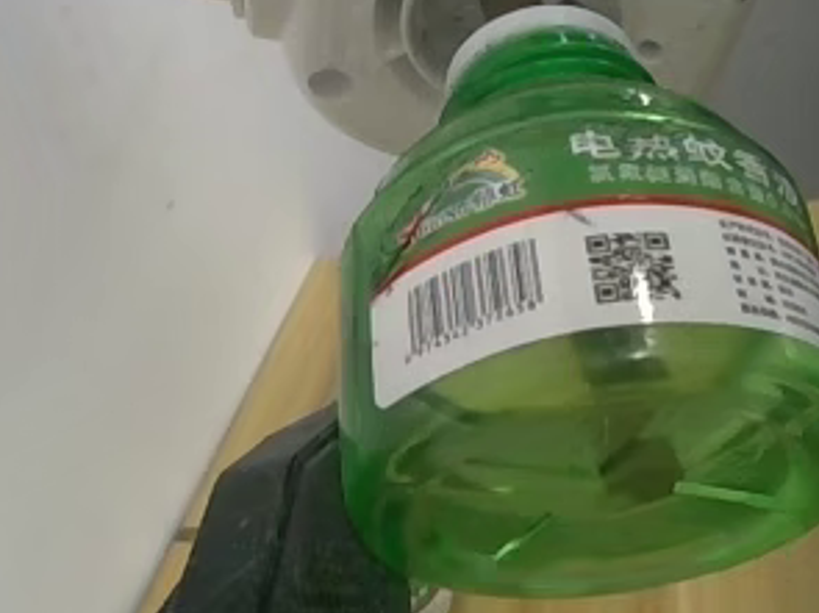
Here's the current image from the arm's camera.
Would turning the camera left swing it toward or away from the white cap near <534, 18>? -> away from
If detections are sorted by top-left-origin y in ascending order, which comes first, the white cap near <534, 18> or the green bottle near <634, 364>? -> the white cap
